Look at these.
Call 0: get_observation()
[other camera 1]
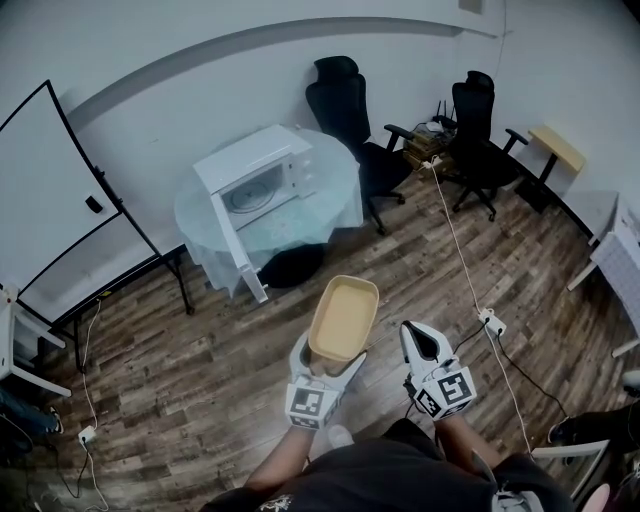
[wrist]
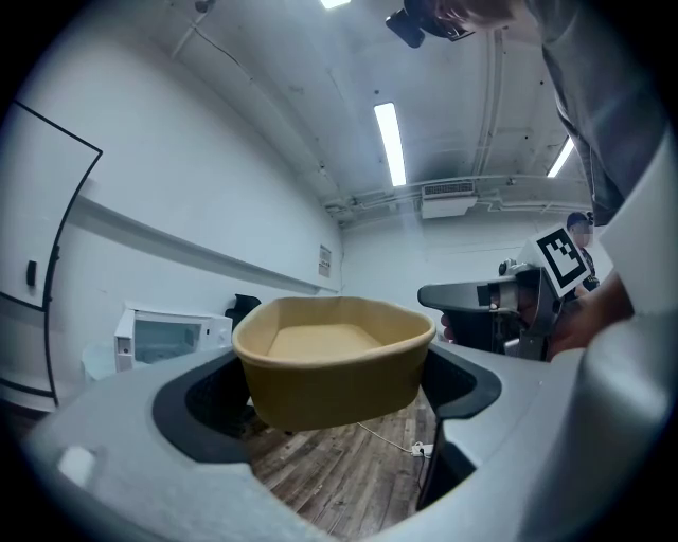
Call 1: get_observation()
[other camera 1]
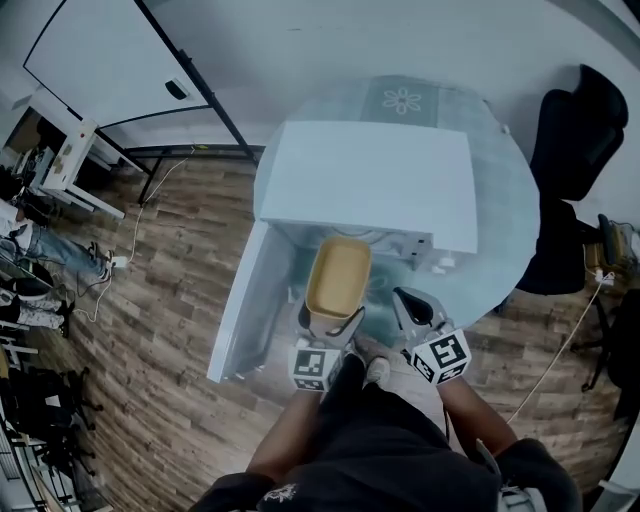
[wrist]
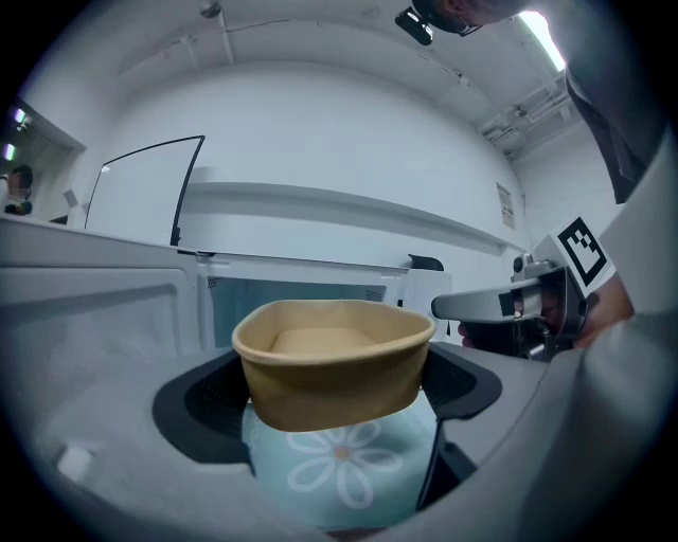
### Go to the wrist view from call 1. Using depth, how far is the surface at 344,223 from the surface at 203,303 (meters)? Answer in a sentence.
The real-world distance between the surface at 344,223 and the surface at 203,303 is approximately 1.0 m.

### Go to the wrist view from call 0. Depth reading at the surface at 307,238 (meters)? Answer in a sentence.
The depth of the surface at 307,238 is 2.4 m.

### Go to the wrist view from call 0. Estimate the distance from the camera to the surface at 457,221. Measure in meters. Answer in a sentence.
Looking through the camera, the surface at 457,221 is about 2.8 m away.

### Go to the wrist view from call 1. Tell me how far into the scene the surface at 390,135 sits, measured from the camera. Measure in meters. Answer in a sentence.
The surface at 390,135 is at a depth of 1.0 m.

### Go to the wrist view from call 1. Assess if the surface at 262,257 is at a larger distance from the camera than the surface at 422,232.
no

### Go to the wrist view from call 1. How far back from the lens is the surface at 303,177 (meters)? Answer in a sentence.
Along the camera's viewing axis, the surface at 303,177 is 0.9 m out.

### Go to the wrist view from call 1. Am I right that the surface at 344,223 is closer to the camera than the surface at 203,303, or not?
no

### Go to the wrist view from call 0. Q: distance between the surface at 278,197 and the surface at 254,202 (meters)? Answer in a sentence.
The estimated distance from the surface at 254,202 to the surface at 278,197 is 0.4 m.

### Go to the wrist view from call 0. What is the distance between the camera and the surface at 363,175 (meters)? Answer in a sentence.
The surface at 363,175 has a depth from the camera of 2.4 m.

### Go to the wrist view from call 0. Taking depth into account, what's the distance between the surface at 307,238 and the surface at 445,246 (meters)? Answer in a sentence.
A string stretched from the surface at 307,238 to the surface at 445,246 would measure 2.6 m.

